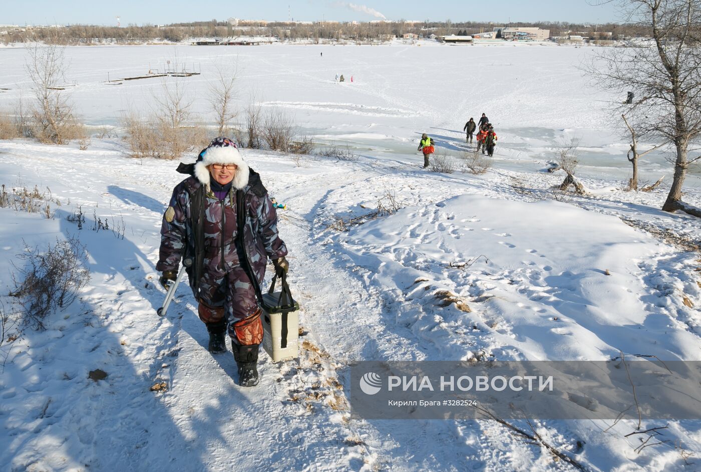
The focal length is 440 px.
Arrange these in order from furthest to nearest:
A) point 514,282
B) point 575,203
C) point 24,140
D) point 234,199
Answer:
point 24,140, point 575,203, point 514,282, point 234,199

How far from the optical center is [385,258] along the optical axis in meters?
6.46

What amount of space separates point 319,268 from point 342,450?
11.8ft

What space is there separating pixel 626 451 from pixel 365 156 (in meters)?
16.3

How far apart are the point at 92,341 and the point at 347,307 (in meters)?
2.52

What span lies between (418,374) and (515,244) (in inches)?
152

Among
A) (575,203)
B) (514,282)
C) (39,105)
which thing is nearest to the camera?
(514,282)

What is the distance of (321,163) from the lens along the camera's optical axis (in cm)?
1516

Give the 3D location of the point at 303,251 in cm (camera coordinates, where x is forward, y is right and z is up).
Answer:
(707, -76, -25)

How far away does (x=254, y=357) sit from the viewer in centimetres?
341

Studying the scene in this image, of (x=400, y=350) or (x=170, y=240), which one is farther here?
(x=400, y=350)

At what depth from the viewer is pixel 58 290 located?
4320mm

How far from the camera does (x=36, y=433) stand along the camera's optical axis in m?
2.70

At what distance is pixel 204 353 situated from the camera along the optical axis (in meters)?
3.83

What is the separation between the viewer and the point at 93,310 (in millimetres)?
4312

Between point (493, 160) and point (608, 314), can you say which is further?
point (493, 160)

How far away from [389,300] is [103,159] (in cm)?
1209

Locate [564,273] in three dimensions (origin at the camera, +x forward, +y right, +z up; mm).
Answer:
(5918, 2864, -499)

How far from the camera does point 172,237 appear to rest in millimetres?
3244

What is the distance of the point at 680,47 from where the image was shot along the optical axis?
1007 centimetres

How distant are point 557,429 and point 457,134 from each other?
23076mm

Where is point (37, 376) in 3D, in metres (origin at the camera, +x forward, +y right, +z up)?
(3.22, -2.28, -1.02)
